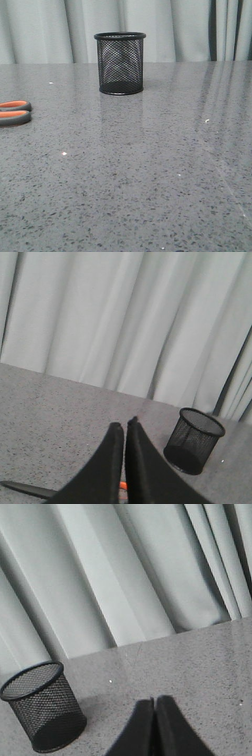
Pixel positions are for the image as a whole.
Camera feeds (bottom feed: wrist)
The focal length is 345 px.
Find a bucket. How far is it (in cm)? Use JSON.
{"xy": [42, 706], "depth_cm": 44.7}
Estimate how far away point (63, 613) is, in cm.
70.4
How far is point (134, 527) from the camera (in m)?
0.65
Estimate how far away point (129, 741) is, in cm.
8.4
